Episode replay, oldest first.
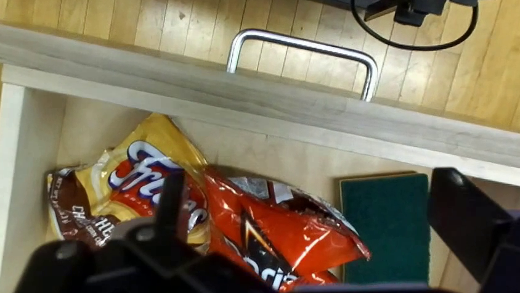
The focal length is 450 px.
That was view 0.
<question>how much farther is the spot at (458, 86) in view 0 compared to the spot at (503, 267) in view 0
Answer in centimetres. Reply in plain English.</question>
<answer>The spot at (458, 86) in view 0 is farther from the camera than the spot at (503, 267) in view 0 by 108.2 centimeters.</answer>
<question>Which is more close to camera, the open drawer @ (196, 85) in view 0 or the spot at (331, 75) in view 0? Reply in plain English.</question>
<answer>The nearer to the camera, of the open drawer @ (196, 85) in view 0 and the spot at (331, 75) in view 0, is the open drawer @ (196, 85) in view 0.</answer>
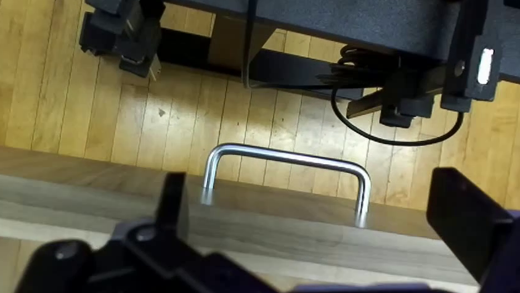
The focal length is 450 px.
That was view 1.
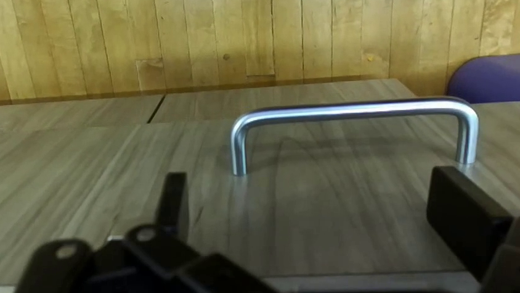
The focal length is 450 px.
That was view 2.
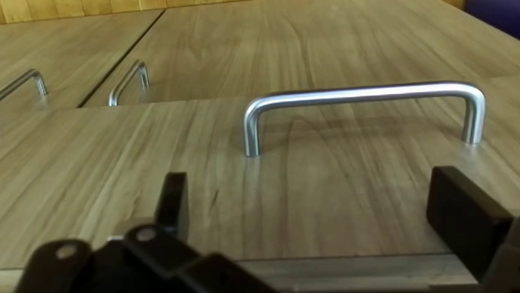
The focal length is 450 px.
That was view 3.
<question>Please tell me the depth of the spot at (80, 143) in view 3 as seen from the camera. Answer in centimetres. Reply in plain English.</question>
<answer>The spot at (80, 143) in view 3 is at a depth of 23.8 centimeters.</answer>
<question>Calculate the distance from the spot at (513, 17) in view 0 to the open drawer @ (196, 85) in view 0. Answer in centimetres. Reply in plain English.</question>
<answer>In the real scene, the spot at (513, 17) in view 0 and the open drawer @ (196, 85) in view 0 are separated by 117.6 centimeters, point to point.</answer>
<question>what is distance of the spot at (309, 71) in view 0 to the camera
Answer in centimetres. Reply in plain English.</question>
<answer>The spot at (309, 71) in view 0 lies at roughly 109.3 centimeters from the camera.</answer>
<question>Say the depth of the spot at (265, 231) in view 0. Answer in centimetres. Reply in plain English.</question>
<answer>Relative to the camera, the spot at (265, 231) in view 0 sits at a depth of 31.9 centimeters.</answer>
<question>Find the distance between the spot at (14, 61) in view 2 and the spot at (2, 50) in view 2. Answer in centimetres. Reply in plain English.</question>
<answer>The segment joining the spot at (14, 61) in view 2 and the spot at (2, 50) in view 2 has a length of 3.3 centimeters.</answer>
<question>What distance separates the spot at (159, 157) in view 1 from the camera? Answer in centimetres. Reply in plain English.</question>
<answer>By my estimate, the spot at (159, 157) in view 1 is 102.4 centimeters from the camera.</answer>
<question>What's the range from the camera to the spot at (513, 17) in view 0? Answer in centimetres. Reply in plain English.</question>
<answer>Relative to the camera, the spot at (513, 17) in view 0 sits at a depth of 117.8 centimeters.</answer>
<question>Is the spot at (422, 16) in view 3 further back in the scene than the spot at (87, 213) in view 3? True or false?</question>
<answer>True.</answer>
